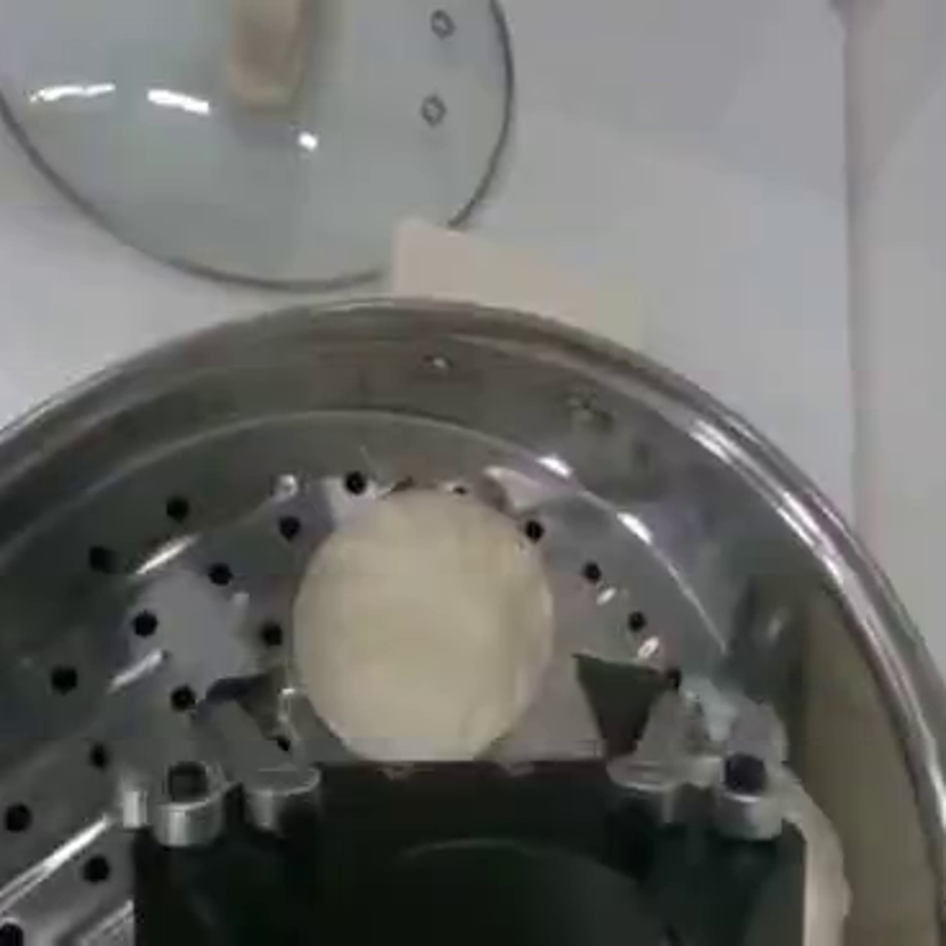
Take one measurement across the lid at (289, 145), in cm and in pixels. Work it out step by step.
Actual span ≈ 25.4 cm
Endpoints: (21, 145), (502, 145)
Apparent span = 502 − 21 = 481 px
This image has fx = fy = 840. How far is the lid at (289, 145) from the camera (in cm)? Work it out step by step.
Distance from the camera = focal length × actual span / apparent span = 840 × 25.4 / 481 = 44.4 cm
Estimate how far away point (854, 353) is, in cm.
53.0
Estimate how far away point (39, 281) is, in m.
0.383
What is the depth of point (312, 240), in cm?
43.0
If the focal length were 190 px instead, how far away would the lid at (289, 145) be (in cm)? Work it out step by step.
Distance from the camera = focal length × actual span / apparent span = 190 × 25.4 / 481 = 10.0 cm
